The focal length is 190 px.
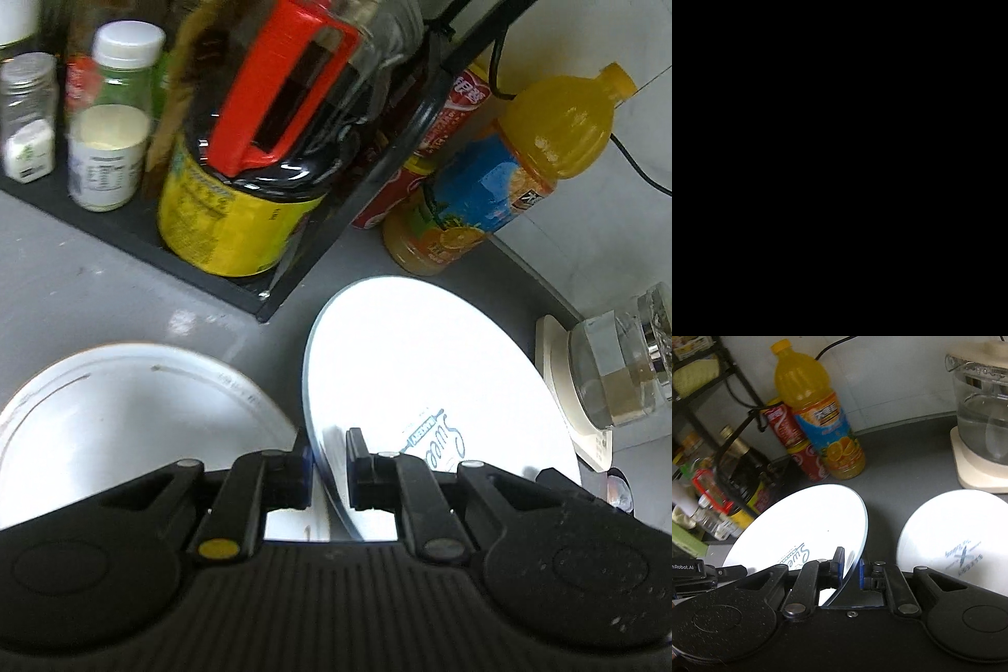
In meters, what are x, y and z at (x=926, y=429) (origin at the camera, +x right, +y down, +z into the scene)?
(0.170, -0.148, 0.334)

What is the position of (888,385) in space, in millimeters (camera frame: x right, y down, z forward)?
(84, -216, 293)

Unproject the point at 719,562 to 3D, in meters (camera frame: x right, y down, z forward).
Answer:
(-0.312, 0.146, 0.410)

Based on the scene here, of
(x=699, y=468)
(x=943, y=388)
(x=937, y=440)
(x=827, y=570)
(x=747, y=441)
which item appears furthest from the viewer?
(x=747, y=441)

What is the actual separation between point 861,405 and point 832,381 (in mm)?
74

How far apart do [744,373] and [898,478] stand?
1.205ft

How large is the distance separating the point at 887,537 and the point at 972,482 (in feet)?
0.489

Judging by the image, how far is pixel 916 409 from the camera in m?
0.320

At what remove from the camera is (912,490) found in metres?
0.292

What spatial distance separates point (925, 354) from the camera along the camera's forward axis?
0.752 feet

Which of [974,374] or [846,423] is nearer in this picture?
[974,374]

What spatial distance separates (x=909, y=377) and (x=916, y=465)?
0.166m

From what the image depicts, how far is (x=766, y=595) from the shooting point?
62 mm

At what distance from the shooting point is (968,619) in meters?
0.042

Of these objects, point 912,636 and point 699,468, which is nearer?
point 912,636

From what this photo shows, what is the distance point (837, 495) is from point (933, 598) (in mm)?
139

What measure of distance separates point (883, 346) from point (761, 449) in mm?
341

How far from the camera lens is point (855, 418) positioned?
360 millimetres

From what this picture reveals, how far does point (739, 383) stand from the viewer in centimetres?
29.3

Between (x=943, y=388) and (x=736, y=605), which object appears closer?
(x=736, y=605)

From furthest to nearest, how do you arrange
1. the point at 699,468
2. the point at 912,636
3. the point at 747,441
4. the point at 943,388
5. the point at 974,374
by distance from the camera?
1. the point at 747,441
2. the point at 943,388
3. the point at 699,468
4. the point at 974,374
5. the point at 912,636

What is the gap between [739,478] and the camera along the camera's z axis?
292mm

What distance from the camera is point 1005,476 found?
0.195 meters
